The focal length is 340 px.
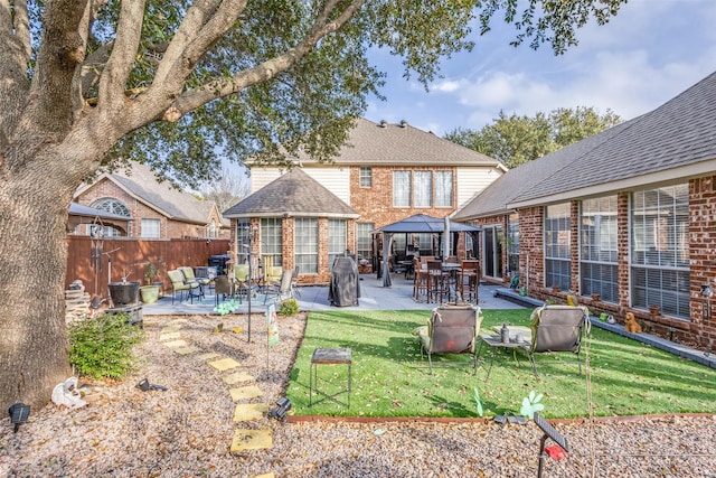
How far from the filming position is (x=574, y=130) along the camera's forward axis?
2972cm

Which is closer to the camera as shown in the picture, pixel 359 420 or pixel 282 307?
pixel 359 420

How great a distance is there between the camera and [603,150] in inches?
371

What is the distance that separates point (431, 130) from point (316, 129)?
1381cm

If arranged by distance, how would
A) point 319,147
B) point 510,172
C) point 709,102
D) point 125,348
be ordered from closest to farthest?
point 125,348
point 709,102
point 319,147
point 510,172

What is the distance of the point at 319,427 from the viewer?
11.9 feet

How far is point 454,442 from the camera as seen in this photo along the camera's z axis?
3.35m

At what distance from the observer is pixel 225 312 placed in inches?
346

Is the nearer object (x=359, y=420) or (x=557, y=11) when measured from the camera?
(x=359, y=420)

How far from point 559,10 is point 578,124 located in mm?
28647

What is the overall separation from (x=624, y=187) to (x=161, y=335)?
995cm

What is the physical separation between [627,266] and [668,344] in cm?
177

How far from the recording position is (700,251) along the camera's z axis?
5727mm

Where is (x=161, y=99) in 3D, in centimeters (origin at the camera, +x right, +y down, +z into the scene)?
(-237, -169, 413)

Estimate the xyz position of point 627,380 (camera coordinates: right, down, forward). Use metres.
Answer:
(3.77, 1.98, 4.79)

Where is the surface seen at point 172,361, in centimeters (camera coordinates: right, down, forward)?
(-305, 201, 563)

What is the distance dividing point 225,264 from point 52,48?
1421cm

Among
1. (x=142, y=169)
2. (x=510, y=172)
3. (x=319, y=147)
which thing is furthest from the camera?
(x=142, y=169)

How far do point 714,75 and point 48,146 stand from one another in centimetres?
1326

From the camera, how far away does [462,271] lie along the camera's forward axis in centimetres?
1001

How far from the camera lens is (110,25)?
7.64 meters

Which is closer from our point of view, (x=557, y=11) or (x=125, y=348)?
(x=125, y=348)

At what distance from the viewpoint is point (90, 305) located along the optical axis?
7.86 meters
